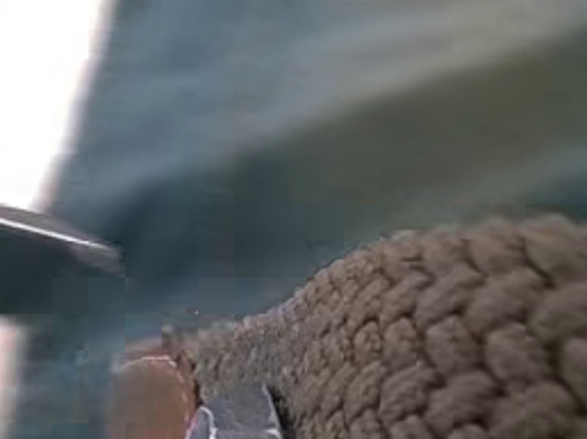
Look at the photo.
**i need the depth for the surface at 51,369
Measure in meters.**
0.242

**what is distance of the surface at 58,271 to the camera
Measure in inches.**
7.6

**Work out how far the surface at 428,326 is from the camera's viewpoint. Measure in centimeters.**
7.1

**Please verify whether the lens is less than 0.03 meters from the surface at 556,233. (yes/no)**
No.

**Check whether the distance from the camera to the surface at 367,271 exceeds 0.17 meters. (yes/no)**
No.

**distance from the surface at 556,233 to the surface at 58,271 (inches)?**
5.6

